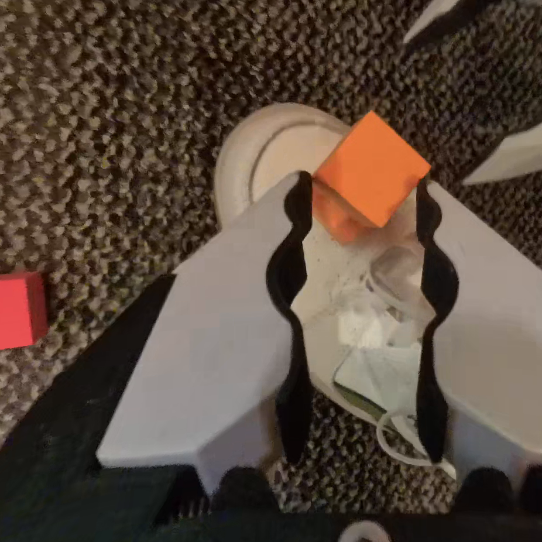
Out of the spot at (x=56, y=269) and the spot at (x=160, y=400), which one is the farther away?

the spot at (x=56, y=269)

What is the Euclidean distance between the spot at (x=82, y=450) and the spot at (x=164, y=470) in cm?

1.2 cm

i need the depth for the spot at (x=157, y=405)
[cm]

7.7 cm

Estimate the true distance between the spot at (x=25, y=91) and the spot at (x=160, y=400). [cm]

18.6 cm

